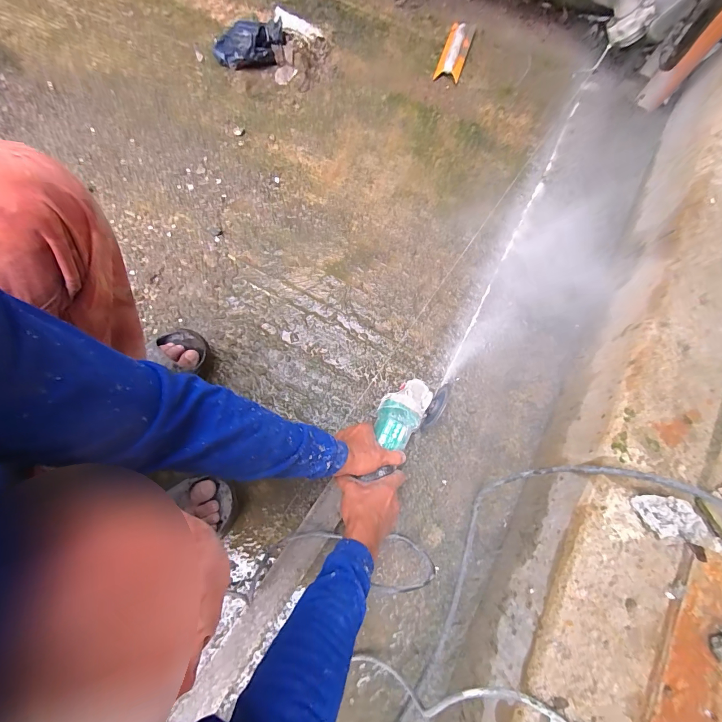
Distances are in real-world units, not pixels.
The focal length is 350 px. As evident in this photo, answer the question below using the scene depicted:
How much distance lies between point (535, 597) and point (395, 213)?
70.6cm

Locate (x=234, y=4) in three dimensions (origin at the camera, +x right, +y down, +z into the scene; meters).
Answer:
(-0.323, -0.912, 0.898)

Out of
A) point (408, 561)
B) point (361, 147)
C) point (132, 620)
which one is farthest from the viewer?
point (361, 147)

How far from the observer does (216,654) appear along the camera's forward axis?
521 mm

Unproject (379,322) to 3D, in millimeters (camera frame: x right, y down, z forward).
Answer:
(37, -75, 693)

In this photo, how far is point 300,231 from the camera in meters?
0.740

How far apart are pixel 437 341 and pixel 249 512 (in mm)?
456

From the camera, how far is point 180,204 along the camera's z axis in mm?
750

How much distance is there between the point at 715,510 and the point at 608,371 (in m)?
0.205

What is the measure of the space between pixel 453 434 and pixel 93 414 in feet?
1.769

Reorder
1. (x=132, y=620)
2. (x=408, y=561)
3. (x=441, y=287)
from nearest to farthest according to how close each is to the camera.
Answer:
(x=132, y=620)
(x=408, y=561)
(x=441, y=287)

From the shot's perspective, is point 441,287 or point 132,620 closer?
point 132,620

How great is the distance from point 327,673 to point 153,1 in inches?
55.16

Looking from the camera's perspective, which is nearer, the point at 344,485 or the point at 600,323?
the point at 344,485

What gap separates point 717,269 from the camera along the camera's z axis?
1.698ft

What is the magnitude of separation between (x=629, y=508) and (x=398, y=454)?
298mm

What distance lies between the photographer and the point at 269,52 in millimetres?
820

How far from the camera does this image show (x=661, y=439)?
457mm

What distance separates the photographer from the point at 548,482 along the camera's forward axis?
0.544m

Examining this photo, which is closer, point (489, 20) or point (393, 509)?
point (393, 509)

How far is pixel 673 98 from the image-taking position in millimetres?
765

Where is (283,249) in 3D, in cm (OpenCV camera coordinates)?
(-16.0, -23.2, 72.9)

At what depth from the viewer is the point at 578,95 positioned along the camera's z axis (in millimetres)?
807
